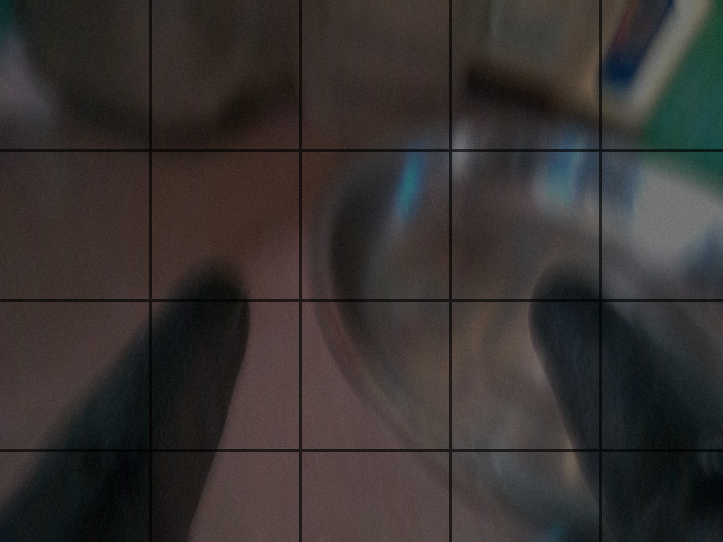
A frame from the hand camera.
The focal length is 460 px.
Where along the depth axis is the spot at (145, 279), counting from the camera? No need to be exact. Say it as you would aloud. Sixteen centimetres.
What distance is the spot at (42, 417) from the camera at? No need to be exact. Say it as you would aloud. Twelve centimetres.
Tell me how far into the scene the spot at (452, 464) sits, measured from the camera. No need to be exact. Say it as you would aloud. Eleven centimetres.
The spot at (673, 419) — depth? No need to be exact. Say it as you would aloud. Six centimetres.
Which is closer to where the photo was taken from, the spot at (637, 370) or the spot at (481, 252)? The spot at (637, 370).
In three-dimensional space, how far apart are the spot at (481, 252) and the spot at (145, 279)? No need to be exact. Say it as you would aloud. Twelve centimetres.
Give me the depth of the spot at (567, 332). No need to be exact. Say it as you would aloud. Nine centimetres.
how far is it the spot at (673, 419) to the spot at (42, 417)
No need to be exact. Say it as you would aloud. Fourteen centimetres.
